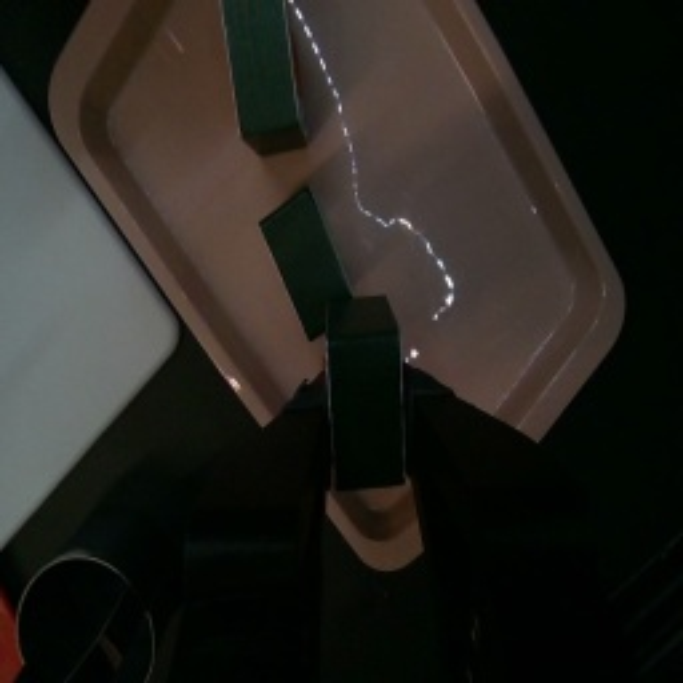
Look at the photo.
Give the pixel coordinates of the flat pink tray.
<508, 214>

